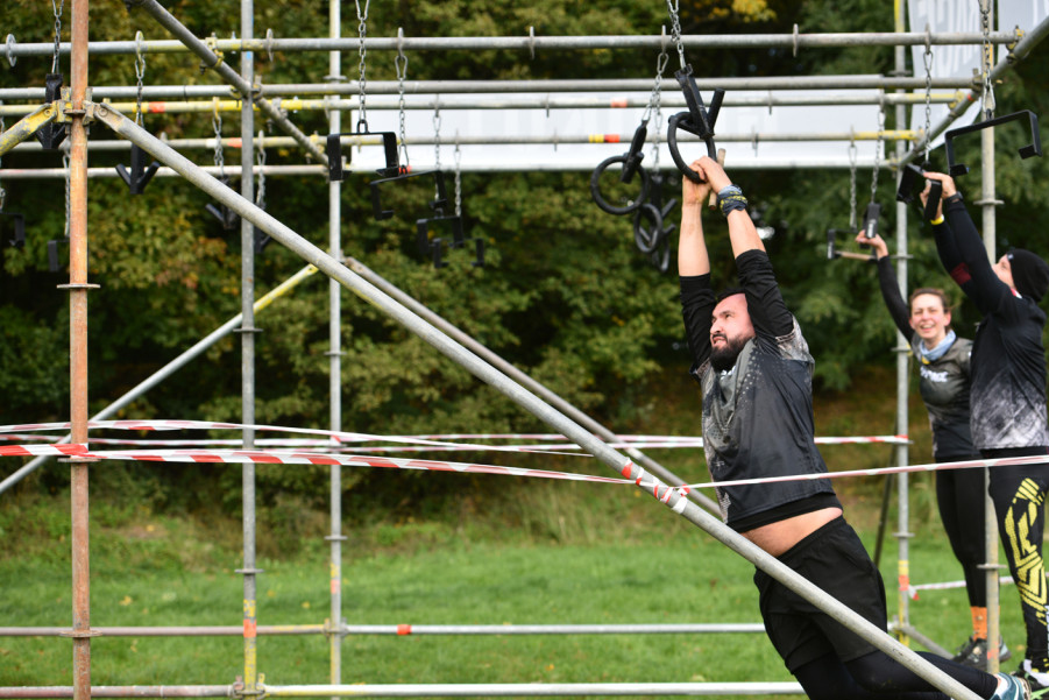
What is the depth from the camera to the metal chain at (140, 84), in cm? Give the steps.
Edge pixels: (140, 30), (140, 125)
Physical size across the line of sight ≈ 38.8 cm
Apparent size = 125 − 30 = 95 px
Focal length ≈ 2070 px
Distance from the camera = focal length × physical size ÷ apparent size = 2070 × 38.8 ÷ 95 = 845.4 cm
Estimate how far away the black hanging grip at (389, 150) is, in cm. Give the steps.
Edge pixels: (326, 155), (397, 151)
Physical size across the line of sight ≈ 29.1 cm
Apparent size = √((397 − 326)² + (155 − 151)²) = 71 px
Distance from the camera = focal length × physical size ÷ apparent size = 2070 × 29.1 ÷ 71 = 848.4 cm
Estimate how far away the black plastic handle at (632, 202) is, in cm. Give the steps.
Edge pixels: (619, 154), (619, 215)
Physical size across the line of sight ≈ 20.3 cm
Apparent size = 215 − 154 = 61 px
Distance from the camera = focal length × physical size ÷ apparent size = 2070 × 20.3 ÷ 61 = 688.9 cm
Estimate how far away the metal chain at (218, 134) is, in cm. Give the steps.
Edge pixels: (214, 97), (224, 182)
Physical size across the line of sight ≈ 39.7 cm
Apparent size = √((224 − 214)² + (182 − 97)²) = 86 px
Distance from the camera = focal length × physical size ÷ apparent size = 2070 × 39.7 ÷ 86 = 955.6 cm
